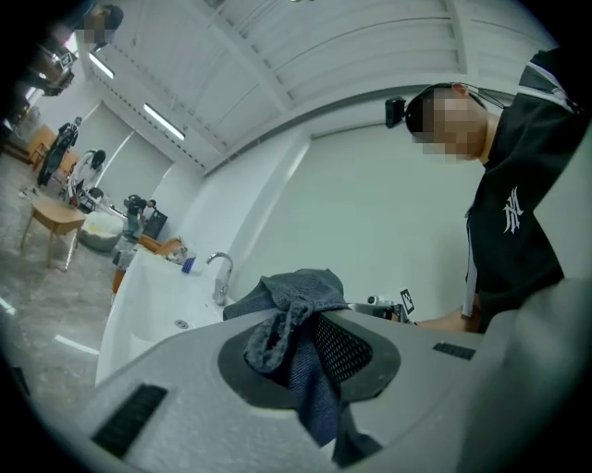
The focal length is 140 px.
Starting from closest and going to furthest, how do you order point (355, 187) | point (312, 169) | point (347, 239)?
1. point (347, 239)
2. point (355, 187)
3. point (312, 169)

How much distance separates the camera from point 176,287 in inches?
26.10

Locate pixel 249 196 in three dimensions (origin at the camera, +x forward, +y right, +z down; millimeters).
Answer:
(1160, -440, -352)

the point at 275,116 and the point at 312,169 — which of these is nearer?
the point at 312,169

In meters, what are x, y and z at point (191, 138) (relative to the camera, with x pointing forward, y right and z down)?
(2.511, -2.681, -2.436)

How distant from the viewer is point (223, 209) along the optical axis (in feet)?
4.502

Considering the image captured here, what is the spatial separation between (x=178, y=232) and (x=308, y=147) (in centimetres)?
310.7

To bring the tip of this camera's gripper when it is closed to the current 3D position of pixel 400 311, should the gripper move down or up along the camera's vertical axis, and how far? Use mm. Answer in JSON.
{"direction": "down", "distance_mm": 93}

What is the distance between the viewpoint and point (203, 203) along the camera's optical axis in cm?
207.7

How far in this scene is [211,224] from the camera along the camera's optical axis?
1374 millimetres

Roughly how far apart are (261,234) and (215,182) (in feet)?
7.086

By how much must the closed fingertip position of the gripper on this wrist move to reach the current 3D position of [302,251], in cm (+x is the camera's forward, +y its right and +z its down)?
(71.8, 0.7, 3.9)

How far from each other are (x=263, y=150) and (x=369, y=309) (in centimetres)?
207.7

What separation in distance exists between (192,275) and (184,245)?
1163 mm

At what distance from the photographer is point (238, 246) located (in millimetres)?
990

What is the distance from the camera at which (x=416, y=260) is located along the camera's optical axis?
498 mm

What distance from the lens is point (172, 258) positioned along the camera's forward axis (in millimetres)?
1257

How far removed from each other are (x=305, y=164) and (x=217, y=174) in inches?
98.60

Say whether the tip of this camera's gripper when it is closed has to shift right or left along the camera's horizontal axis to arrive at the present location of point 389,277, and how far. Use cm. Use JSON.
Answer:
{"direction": "right", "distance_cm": 38.2}

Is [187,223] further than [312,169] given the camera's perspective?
Yes

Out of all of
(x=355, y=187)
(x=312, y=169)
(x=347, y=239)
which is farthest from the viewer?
(x=312, y=169)

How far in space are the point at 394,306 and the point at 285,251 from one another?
721 millimetres

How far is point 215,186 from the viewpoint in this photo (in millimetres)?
2252

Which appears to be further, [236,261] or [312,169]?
[312,169]

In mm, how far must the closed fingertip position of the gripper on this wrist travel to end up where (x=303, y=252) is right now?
712

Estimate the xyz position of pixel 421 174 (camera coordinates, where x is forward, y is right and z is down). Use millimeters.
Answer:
(642, 732, -375)

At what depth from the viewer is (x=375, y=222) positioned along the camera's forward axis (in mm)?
678
